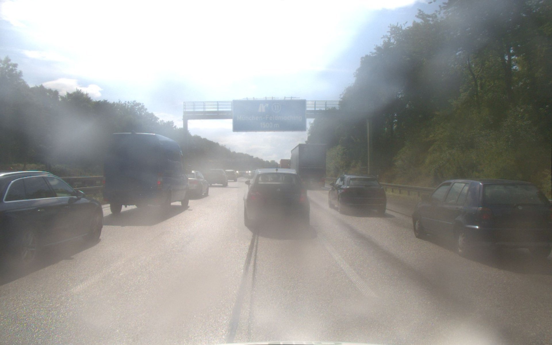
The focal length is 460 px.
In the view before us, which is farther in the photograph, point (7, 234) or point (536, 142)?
point (536, 142)

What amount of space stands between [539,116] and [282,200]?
20312 mm

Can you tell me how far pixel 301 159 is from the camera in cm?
4260

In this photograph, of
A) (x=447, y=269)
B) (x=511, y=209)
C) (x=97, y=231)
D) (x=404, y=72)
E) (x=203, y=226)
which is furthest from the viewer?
(x=404, y=72)

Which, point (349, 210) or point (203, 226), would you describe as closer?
point (203, 226)

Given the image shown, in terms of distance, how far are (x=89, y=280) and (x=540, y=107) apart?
25.4 m

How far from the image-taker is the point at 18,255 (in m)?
6.45

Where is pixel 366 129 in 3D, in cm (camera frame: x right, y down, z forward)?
(964, -425, 5191)

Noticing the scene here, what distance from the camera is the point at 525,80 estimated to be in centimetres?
2470

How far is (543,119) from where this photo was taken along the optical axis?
25293 millimetres

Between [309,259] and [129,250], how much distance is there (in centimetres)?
344

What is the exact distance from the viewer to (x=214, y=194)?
96.7ft

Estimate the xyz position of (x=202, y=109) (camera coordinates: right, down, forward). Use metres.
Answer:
(-8.62, -6.40, 51.37)

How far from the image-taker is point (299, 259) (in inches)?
316

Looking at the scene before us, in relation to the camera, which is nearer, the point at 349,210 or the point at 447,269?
the point at 447,269

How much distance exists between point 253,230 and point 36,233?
5.62m

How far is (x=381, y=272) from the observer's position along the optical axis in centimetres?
713

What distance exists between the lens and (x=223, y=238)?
1065cm

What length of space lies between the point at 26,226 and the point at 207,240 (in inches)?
155

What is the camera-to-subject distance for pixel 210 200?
2359 centimetres

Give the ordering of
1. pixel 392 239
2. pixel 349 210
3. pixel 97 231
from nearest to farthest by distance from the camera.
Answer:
pixel 97 231, pixel 392 239, pixel 349 210

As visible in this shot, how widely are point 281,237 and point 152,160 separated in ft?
20.1

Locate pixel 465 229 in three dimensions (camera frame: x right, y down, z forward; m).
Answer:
(3.47, 1.07, 8.70)
